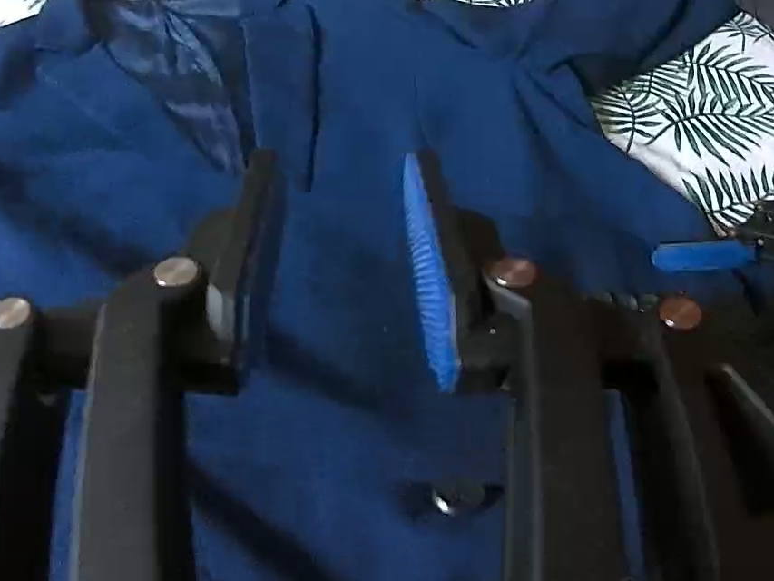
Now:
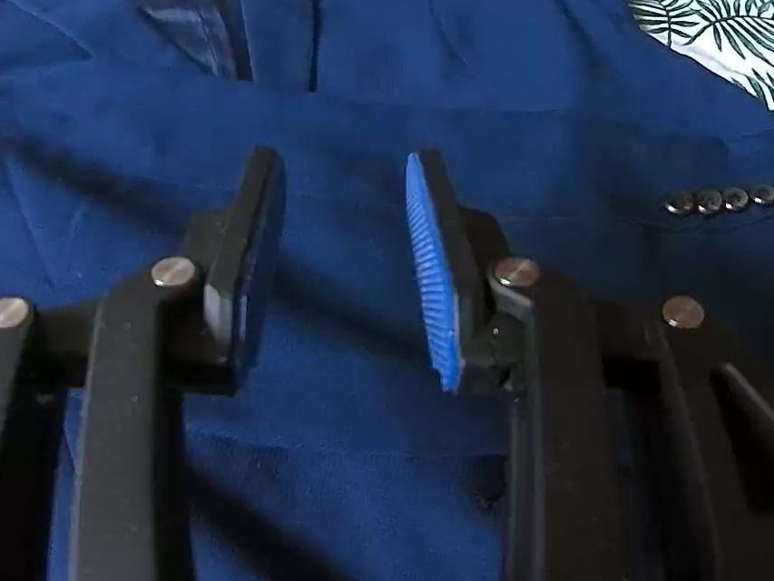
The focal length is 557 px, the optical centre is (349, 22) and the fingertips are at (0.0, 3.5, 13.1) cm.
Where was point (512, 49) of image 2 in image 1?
[481, 154]
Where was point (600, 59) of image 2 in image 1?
[555, 164]
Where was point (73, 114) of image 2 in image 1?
[107, 193]
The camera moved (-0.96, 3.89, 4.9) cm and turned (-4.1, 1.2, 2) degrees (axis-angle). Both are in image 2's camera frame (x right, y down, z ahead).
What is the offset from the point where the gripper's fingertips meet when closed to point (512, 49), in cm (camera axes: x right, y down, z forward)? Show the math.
Match in image 1: (481, 154)
Lens distortion: too large to triangulate
Estimated depth: about 27.2 cm
Right of the camera: about 8.2 cm
Down from the camera: about 1.3 cm
From the fingertips = (right, down, depth) - fingertips = (8.2, 1.3, 27.2) - (0.0, 3.5, 13.1) = (8.2, -2.2, 14.1) cm
Would closing now pinch that exact spot? no
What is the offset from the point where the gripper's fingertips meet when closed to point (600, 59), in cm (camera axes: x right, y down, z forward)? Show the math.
Match in image 1: (555, 164)
Lens distortion: significant, but it mostly cancels in the depth
Without the rotation = (555, 164) rotated by (4.1, -1.2, -2) degrees = (543, 114)
Shift in x = 543 - 600 = -57 px
Pixels from centre = 543 - 349 = 194 px
Depth = (focal length * move right - pixels from centre * move ahead) / shift = (557 * (-0.96) - 194 * 4.9) / (-57) = (-534.72 - 950.6) / (-57) = -1485.32 / (-57) = 26.1 cm
Right of the camera: about 12.7 cm
Down from the camera: about 1.9 cm
From the fingertips = (right, down, depth) - fingertips = (12.7, 1.9, 26.1) - (0.0, 3.5, 13.1) = (12.7, -1.6, 13.0) cm
Would closing now pinch that exact spot? no
